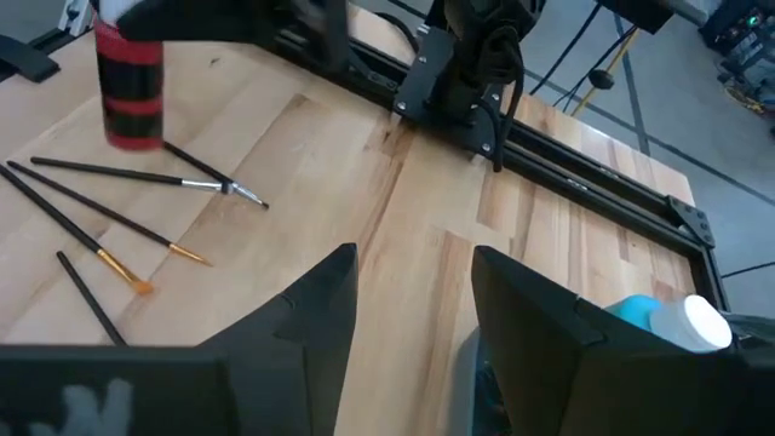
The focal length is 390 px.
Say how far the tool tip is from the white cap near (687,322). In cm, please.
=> 16.7cm.
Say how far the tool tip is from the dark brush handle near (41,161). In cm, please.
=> 33.2cm.
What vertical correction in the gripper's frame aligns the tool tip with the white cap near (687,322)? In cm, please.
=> 6.0cm down.
